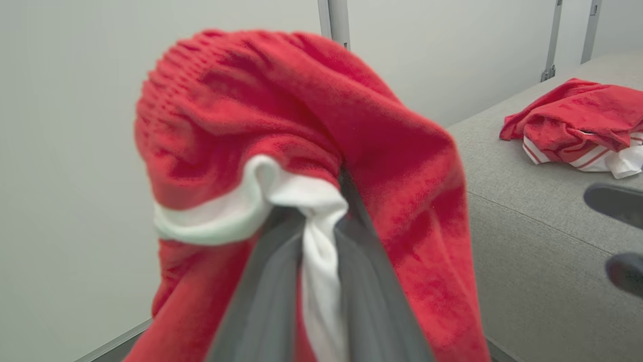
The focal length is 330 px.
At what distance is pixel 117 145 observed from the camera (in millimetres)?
549

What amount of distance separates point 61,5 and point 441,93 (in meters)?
0.93

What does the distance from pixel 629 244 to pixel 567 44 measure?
1330 millimetres

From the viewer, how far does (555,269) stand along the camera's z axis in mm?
382

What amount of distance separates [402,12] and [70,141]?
755 mm

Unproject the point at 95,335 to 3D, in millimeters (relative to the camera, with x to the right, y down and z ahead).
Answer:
(-433, 296, 646)

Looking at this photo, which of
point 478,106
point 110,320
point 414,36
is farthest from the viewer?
point 478,106

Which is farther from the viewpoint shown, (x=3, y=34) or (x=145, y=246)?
(x=145, y=246)

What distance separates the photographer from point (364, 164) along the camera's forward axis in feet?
0.30

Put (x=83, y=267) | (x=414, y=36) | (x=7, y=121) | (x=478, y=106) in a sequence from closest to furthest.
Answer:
(x=7, y=121)
(x=83, y=267)
(x=414, y=36)
(x=478, y=106)

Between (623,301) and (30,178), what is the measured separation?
2.559 feet

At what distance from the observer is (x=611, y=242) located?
1.144ft

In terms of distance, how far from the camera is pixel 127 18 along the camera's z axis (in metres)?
0.49

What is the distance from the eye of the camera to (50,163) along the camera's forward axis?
0.50 m

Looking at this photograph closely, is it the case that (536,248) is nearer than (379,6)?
Yes

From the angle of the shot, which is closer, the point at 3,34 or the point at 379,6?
the point at 3,34

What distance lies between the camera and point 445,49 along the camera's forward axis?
0.94 m

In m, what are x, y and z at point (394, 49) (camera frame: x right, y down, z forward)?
(0.190, -0.340, 0.825)

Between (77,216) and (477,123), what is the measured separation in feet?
2.40

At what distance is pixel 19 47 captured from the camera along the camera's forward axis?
43.0 cm

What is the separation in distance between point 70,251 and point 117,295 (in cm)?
13.2

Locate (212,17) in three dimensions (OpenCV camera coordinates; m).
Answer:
(-0.191, -0.285, 0.558)

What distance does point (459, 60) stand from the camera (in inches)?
39.02
